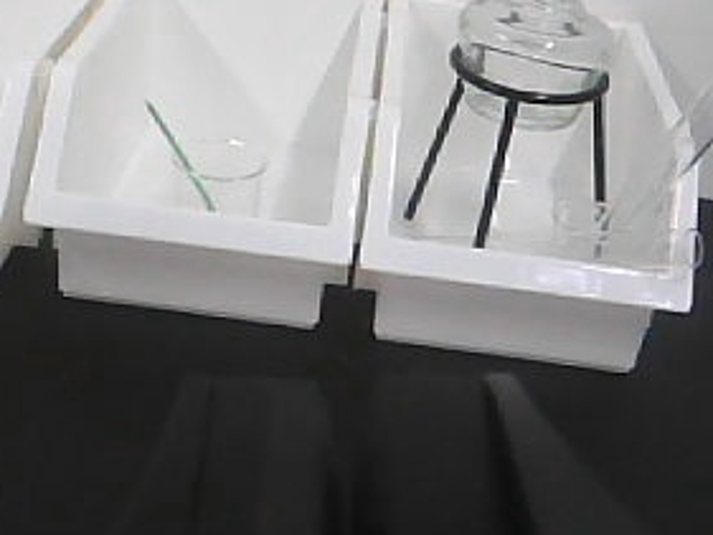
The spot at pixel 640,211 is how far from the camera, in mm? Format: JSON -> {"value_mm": 600}
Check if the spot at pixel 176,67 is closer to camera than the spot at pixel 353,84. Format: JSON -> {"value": false}
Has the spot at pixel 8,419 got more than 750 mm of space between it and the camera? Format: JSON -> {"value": false}
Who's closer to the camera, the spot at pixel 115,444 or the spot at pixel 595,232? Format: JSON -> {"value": "spot at pixel 115,444"}
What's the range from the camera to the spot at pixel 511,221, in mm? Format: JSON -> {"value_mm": 681}
